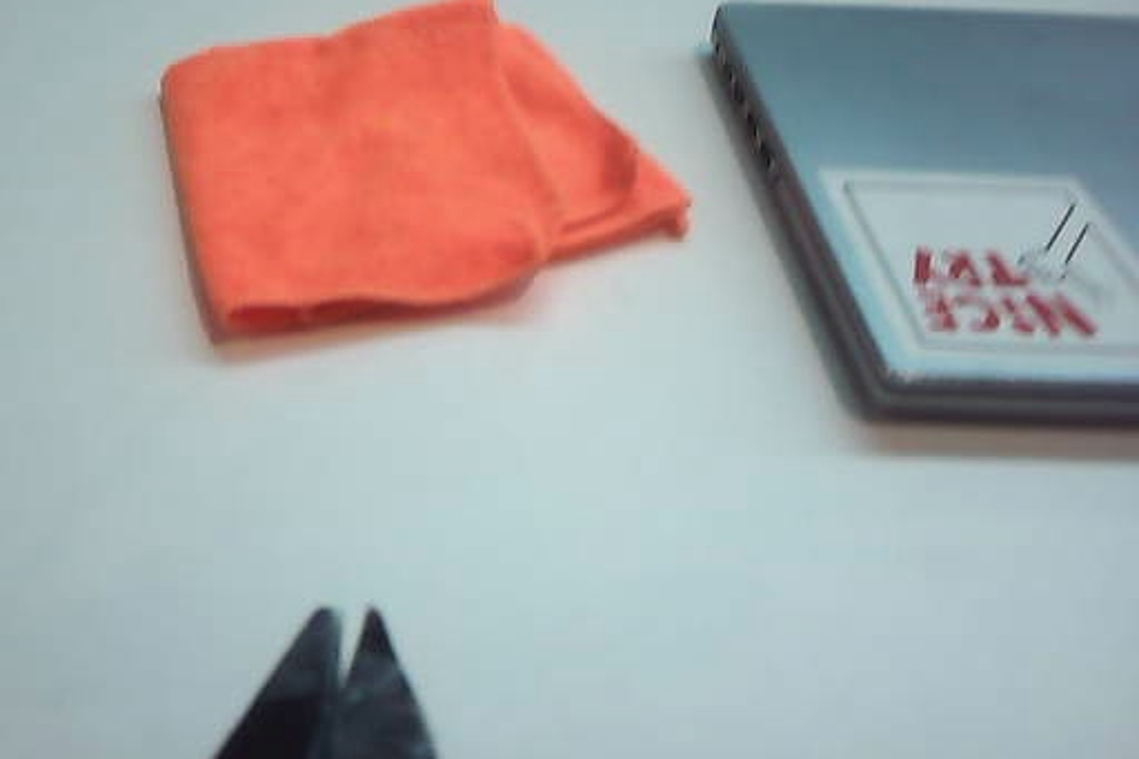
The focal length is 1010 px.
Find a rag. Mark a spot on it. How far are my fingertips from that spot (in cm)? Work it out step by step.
Where the fingertips would meet: at (347, 650), depth ≈ 9.5 cm
Rag: at (383, 159), depth ≈ 35.8 cm
Ahead = object depth - fingertip depth = 35.8 - 9.5 = 26.3 cm
Right of the fingertips ≈ -1.3 cm
Down from the fingertips ≈ -6.9 cm
Distance = √(ahead² + right² + down²) = √(26.3² + (-1.3)² + (-6.9)²) = 27.2 cm
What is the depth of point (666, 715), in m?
0.218
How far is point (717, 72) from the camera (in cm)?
44.5
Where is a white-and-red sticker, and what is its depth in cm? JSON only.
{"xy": [984, 263], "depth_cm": 31.3}
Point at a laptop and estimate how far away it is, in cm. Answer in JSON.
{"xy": [962, 112], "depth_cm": 38.4}
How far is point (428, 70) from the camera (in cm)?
39.6
